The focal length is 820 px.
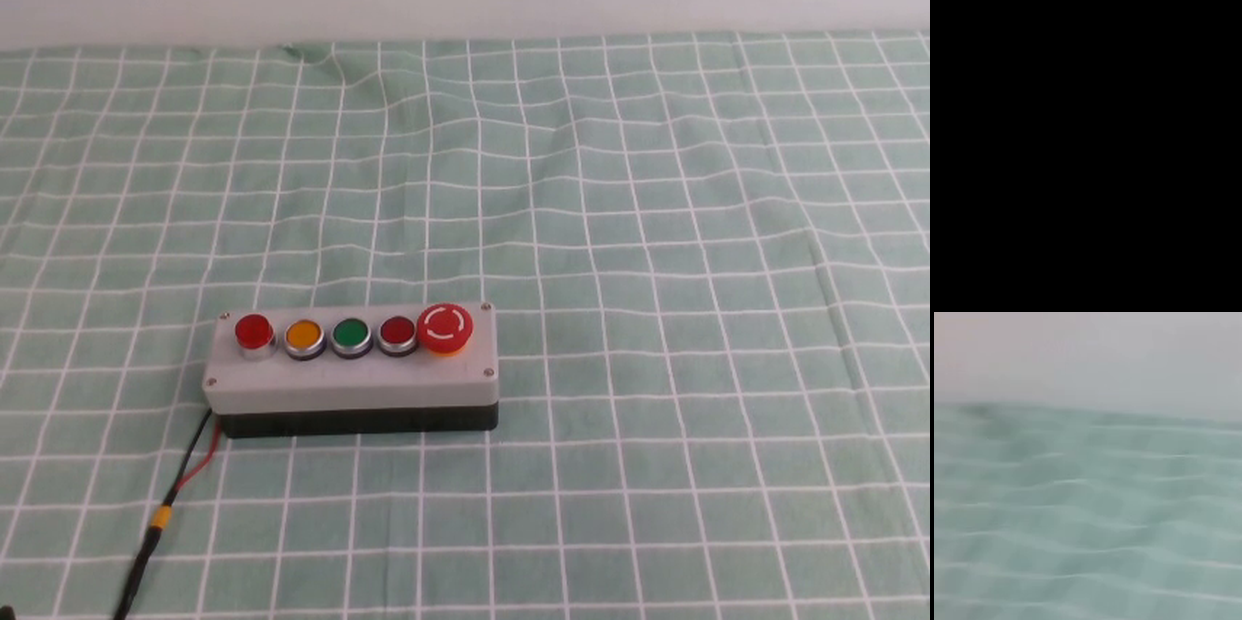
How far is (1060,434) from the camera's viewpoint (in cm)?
87.3

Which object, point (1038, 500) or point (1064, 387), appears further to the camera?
point (1064, 387)

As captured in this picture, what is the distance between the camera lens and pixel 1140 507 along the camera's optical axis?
74.3 cm

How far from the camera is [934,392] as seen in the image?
97.7cm

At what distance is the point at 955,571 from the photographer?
0.694 metres

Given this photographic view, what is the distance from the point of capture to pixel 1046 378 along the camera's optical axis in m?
0.909

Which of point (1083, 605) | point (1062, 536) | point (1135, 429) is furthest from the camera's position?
point (1135, 429)

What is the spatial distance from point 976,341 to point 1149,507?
0.994 ft

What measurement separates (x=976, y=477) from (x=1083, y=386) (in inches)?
6.42

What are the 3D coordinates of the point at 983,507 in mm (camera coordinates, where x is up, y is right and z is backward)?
(-39, -98, -772)

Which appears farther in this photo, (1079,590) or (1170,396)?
(1170,396)

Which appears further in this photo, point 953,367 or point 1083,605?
point 953,367

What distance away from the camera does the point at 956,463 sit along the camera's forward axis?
84.7cm

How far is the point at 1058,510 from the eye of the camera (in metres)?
0.753

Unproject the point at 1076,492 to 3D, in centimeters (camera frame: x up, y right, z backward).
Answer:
(-2.5, -1.1, -77.6)

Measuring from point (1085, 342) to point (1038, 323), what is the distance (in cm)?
5.4

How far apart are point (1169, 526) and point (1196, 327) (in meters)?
0.216

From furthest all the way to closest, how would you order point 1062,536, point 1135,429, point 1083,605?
point 1135,429
point 1062,536
point 1083,605

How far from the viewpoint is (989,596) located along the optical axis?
662mm

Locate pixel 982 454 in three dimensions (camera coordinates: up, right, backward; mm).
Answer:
(12, -109, -857)

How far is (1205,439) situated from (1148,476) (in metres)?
0.083

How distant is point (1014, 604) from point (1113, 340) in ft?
1.067

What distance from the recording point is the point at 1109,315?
840mm
